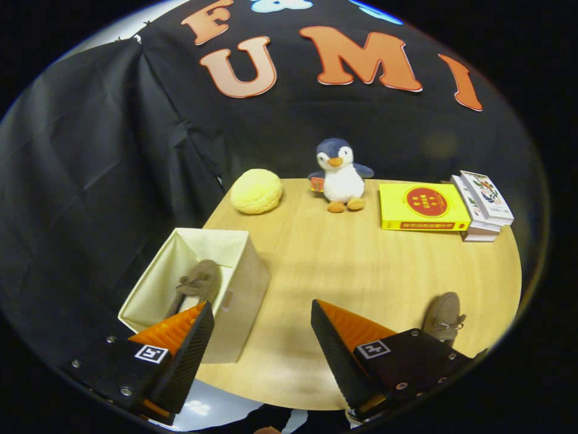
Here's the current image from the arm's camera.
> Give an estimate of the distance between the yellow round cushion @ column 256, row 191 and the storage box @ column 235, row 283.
Roughly 0.365 metres.
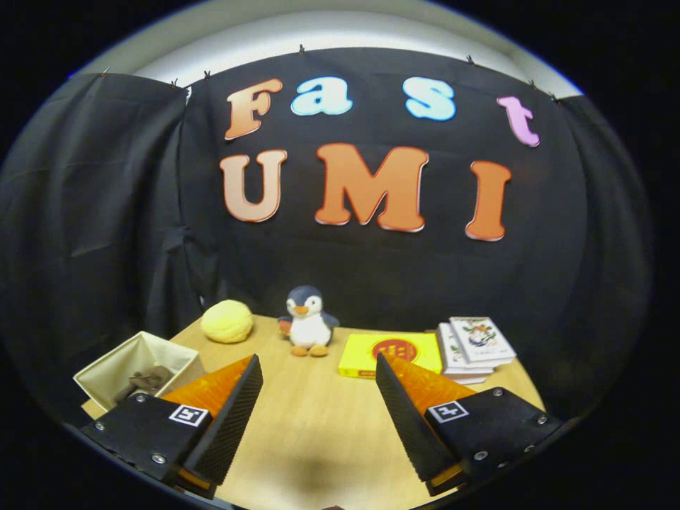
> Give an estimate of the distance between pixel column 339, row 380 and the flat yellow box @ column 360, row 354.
Roughly 0.100 metres.
